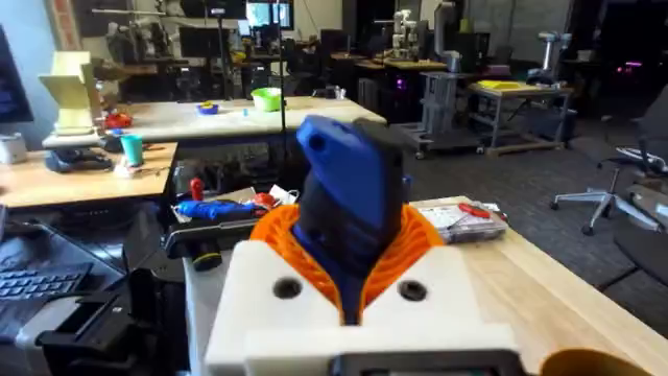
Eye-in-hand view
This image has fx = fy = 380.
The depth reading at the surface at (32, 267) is 2.3 ft.
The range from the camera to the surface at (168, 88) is 11.8 ft.
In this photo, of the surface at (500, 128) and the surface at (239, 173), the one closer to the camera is the surface at (239, 173).
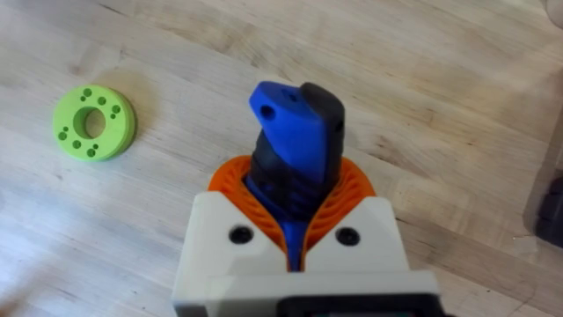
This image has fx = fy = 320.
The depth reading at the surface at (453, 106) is 1.3 ft.
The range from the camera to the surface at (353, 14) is 1.3 ft.
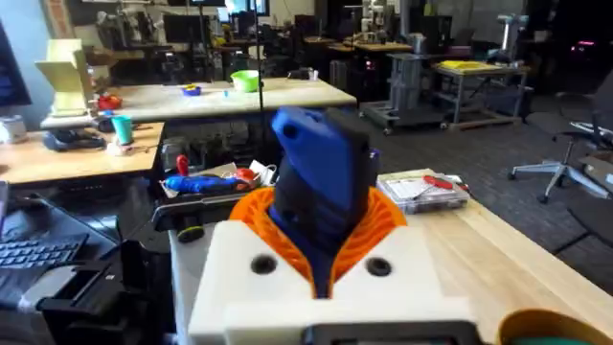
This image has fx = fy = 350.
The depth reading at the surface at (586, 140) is 7.8 ft.
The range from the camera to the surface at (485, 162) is 10.1 ft.
